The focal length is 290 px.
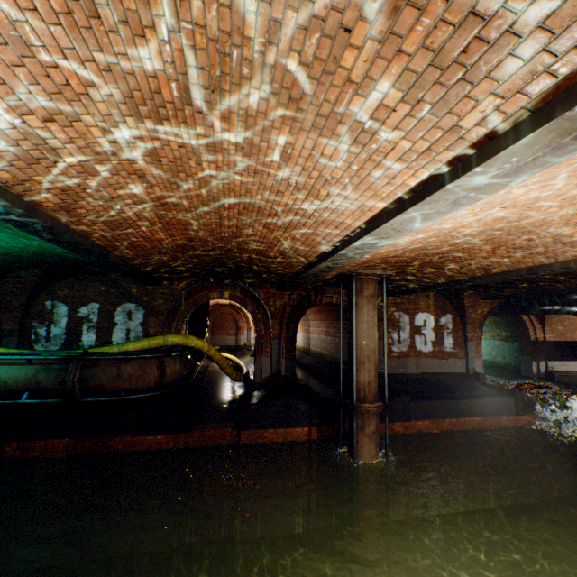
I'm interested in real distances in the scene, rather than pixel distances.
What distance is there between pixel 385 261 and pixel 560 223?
3.78 m

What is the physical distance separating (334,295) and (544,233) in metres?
8.77

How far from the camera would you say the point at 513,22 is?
1.49 m

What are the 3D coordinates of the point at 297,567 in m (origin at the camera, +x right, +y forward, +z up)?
(0.30, 9.20, -8.89)

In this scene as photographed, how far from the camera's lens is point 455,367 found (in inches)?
576

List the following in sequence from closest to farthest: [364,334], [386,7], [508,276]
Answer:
[386,7]
[508,276]
[364,334]

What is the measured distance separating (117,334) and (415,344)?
1346 cm

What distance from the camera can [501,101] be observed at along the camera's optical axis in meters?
1.92

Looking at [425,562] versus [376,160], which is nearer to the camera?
[376,160]

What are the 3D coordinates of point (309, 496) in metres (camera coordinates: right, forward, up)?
(0.76, 10.28, -7.41)

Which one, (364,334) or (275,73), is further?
(364,334)

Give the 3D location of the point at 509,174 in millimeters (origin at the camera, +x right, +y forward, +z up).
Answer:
(1882, 2453, 970)

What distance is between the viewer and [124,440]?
30.5 ft

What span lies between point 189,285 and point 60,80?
9891 mm

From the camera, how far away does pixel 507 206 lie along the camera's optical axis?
162 inches

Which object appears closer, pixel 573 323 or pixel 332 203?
pixel 332 203

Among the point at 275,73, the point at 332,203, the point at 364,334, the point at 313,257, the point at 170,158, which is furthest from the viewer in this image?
the point at 364,334

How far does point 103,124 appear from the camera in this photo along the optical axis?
258 cm

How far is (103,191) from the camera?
3.73m

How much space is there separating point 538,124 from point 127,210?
481cm

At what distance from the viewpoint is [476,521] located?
1118 cm

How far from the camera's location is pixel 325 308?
63.1 feet

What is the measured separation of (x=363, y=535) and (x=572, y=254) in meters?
9.23
